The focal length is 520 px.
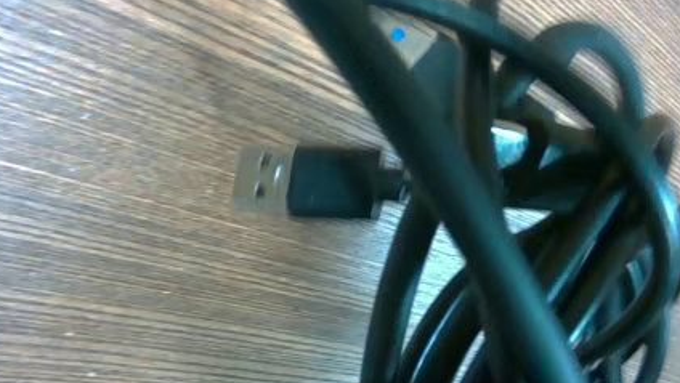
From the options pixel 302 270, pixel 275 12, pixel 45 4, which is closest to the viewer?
pixel 45 4

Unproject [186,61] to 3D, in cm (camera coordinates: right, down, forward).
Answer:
(-4.1, -3.5, 15.0)

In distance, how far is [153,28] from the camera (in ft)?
0.47

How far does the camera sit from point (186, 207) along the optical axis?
6.25 inches

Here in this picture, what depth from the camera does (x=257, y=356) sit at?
18.0 cm

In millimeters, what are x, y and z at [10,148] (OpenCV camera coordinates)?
(-82, -10, 138)

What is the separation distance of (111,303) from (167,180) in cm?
4.0

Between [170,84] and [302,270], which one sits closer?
[170,84]

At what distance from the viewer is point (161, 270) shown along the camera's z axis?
0.16 m

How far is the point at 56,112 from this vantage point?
0.461 feet

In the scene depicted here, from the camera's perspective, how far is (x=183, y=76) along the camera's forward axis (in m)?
0.15

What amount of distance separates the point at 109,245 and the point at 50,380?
0.144 ft

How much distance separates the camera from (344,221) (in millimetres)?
181

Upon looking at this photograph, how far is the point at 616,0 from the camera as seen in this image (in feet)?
0.68

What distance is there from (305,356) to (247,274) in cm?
4.0

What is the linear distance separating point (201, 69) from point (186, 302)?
0.231 ft

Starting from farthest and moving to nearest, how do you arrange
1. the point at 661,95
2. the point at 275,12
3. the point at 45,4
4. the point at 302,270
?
1. the point at 661,95
2. the point at 302,270
3. the point at 275,12
4. the point at 45,4

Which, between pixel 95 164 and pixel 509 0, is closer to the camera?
pixel 95 164

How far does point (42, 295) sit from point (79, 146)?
0.04 meters

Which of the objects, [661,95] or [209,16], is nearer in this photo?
[209,16]

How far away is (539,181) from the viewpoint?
8.4 centimetres

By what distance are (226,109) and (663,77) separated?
0.20 meters

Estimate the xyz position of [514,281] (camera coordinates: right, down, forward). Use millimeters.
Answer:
(20, 10, 59)
